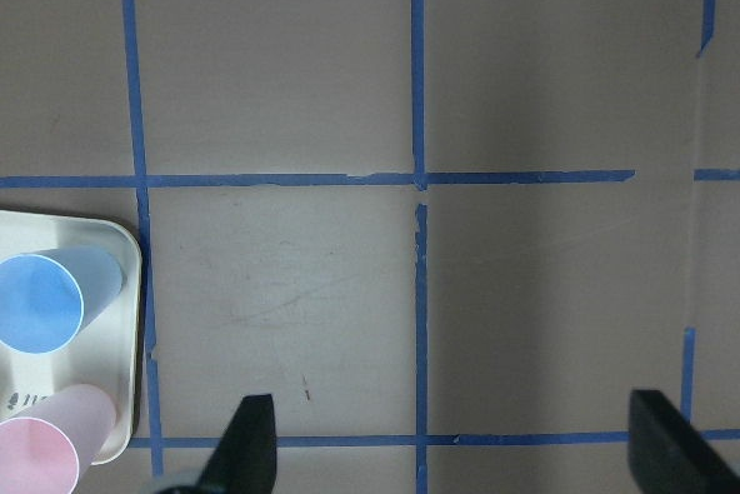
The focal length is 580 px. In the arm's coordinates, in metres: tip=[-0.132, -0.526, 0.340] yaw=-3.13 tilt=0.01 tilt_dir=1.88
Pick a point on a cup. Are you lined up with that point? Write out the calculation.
Cup: pixel (56, 290)
Where the gripper would land: (416, 215)
Offset right in the picture ≈ -0.304 m
Offset up in the picture ≈ -0.056 m
Picture right, in the arm's axes = (cos(yaw), sin(yaw)) = (cos(-3.13), sin(-3.13)) = (-1.000, -0.012)
Picture up, in the arm's axes = (-sin(yaw), cos(yaw)) = (0.012, -1.000)
Move = offset right × picture right + offset up × picture up = -0.304 × (-1.000, -0.012) + (-0.056) × (0.012, -1.000) = (0.303, 0.060) m
New position = tip + move = (-0.132, -0.526) + (0.303, 0.060) = (0.171, -0.466) m
Length of the move = √(0.303² + 0.060²) = 0.309 m
Lined up (within 0.02 m)? 0.309 ≥ 0.02, so no
